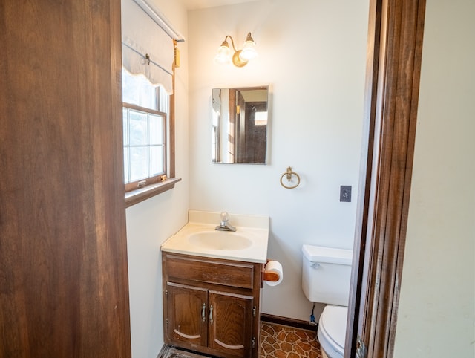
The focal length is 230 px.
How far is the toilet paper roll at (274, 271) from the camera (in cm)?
158.2
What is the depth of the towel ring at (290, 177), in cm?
185.9
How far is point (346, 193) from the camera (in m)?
1.79
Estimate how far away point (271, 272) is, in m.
1.56
